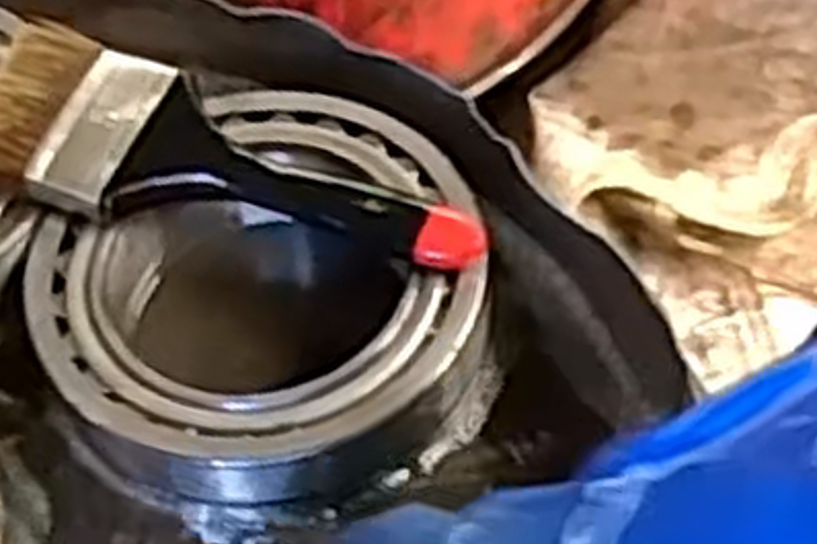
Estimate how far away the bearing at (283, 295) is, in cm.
56.3
